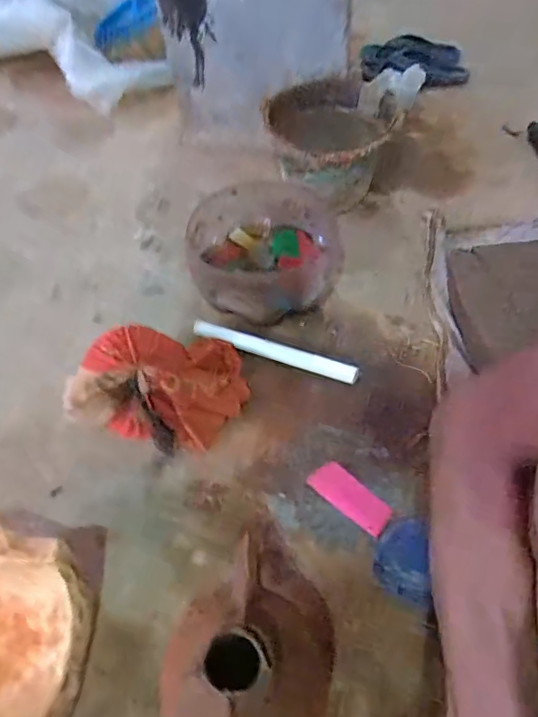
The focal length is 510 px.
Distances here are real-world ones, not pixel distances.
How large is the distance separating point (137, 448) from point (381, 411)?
1.134 ft

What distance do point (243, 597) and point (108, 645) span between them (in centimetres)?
22.0

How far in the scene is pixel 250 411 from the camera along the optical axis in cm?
71.3

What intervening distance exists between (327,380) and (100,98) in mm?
939

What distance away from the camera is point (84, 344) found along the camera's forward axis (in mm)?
844

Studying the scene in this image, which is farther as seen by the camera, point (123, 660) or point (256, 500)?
point (256, 500)

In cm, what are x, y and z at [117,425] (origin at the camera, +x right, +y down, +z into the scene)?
(-20.3, 9.0, 68.7)

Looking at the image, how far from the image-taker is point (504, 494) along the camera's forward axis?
337 millimetres

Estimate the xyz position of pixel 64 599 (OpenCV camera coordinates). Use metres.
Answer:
(-0.216, 0.254, 0.540)

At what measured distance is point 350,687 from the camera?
0.533 metres

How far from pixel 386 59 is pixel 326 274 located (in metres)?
0.725

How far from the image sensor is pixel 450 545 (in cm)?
34.4

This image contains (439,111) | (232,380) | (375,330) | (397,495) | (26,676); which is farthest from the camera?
(439,111)

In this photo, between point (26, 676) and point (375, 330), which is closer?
point (26, 676)

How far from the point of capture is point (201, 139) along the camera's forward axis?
3.848 ft

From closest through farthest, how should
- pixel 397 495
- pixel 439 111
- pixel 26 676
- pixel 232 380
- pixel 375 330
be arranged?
pixel 26 676, pixel 397 495, pixel 232 380, pixel 375 330, pixel 439 111

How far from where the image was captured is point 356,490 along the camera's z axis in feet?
2.126

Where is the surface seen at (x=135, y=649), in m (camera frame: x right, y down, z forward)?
(-0.148, 0.323, 0.568)

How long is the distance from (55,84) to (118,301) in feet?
2.849

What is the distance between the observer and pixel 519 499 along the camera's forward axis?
0.334 metres

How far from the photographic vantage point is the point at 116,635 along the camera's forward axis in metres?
0.573

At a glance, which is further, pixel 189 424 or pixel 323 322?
pixel 323 322

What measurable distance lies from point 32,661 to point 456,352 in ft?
2.139
